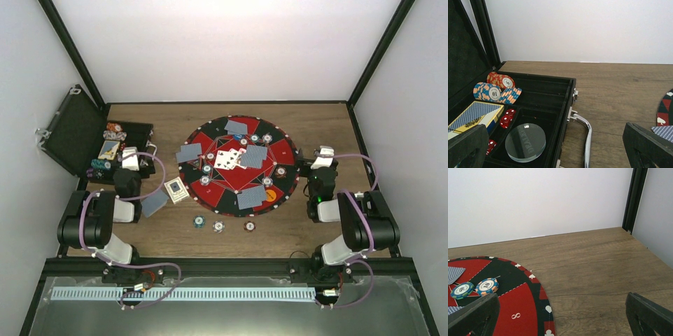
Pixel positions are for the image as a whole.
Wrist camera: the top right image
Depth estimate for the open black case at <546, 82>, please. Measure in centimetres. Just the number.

33.0

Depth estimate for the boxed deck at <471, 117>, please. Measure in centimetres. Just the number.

24.6

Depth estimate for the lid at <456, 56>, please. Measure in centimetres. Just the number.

27.5

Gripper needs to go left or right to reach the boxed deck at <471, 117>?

left

